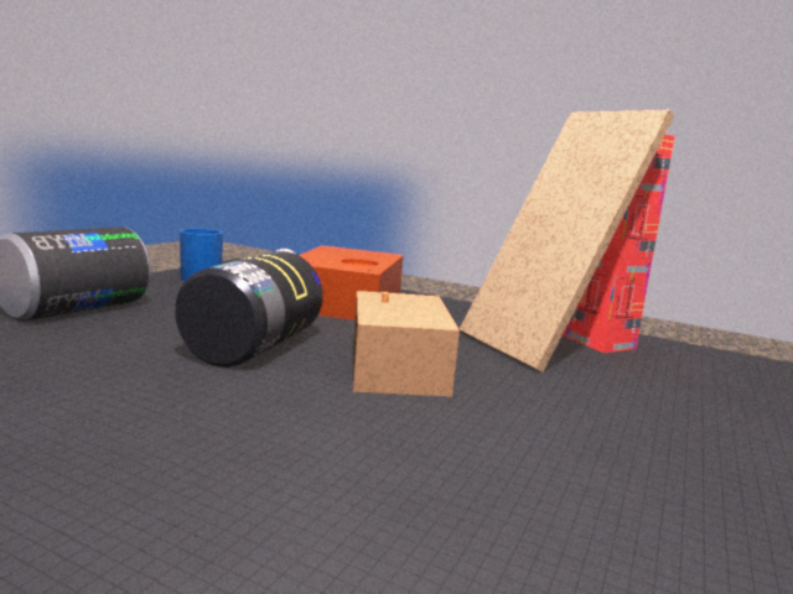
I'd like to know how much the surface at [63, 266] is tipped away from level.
~70°.
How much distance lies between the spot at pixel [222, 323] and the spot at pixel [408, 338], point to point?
~5.3 inches.
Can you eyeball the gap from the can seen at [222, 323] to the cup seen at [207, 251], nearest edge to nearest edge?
~6.9 inches.
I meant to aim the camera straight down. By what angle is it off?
~77°.
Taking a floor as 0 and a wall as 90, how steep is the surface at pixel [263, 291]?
~53°.
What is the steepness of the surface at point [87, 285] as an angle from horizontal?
~81°.
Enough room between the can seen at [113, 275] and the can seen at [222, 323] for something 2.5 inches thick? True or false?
True.
